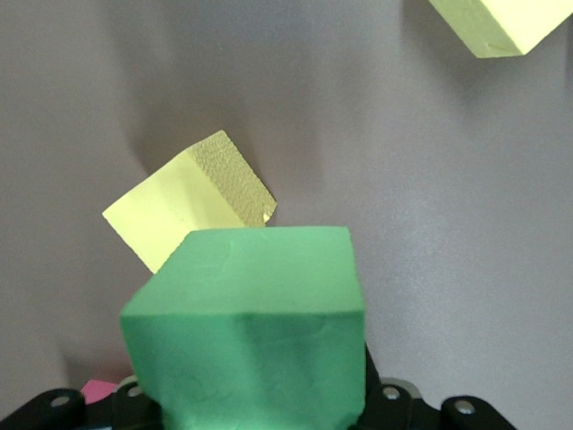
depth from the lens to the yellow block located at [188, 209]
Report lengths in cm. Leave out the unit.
20.2
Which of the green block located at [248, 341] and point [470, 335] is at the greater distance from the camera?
point [470, 335]
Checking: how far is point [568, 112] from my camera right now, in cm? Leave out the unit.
21.4
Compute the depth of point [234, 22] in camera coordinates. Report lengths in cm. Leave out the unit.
22.3
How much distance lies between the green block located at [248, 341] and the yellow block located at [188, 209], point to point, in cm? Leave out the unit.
12.1
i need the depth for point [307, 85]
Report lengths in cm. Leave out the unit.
23.0
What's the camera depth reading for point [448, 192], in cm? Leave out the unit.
23.9
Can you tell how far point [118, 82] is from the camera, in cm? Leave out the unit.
24.5
